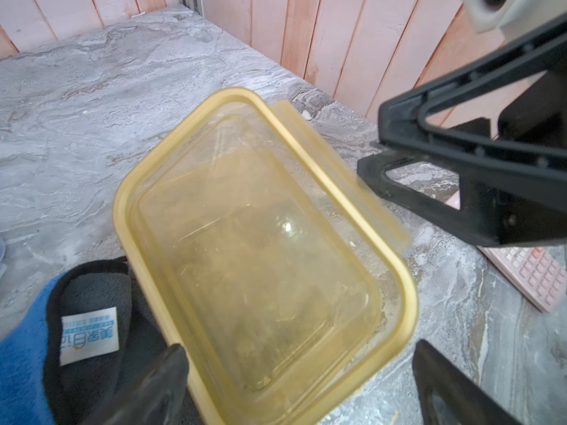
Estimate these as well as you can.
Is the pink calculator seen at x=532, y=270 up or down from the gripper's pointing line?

Down.

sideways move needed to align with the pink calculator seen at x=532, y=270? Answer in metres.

Right: 0.27 m.

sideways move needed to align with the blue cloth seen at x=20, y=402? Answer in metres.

Left: 0.15 m.

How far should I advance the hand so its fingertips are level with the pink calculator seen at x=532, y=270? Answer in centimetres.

16 cm.

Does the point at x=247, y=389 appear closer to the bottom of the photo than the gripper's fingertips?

Yes.

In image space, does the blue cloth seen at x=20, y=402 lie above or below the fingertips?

Below.

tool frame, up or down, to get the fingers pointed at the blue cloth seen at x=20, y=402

Down.

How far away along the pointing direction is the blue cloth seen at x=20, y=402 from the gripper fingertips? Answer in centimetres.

1 cm.

